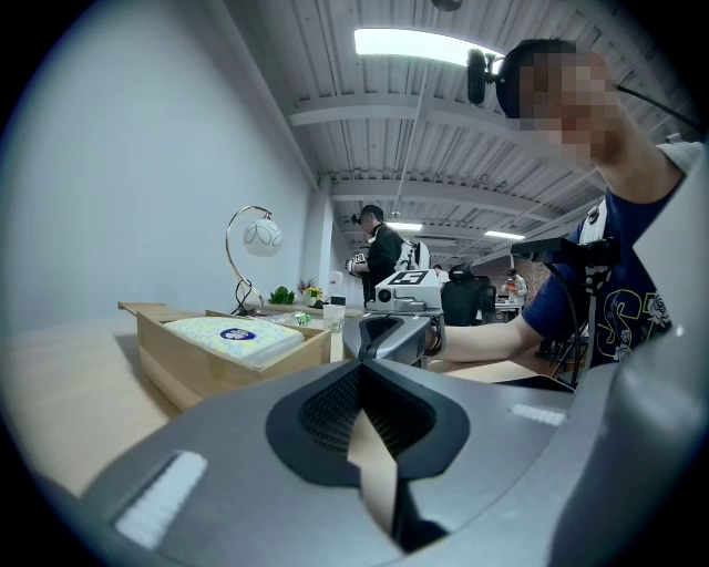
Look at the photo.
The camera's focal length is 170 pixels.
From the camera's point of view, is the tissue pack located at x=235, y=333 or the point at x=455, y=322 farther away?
the point at x=455, y=322
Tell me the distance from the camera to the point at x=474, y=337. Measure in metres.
around 0.272 meters
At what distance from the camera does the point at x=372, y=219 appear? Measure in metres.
around 1.550 meters
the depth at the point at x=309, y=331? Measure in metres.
around 0.254 meters
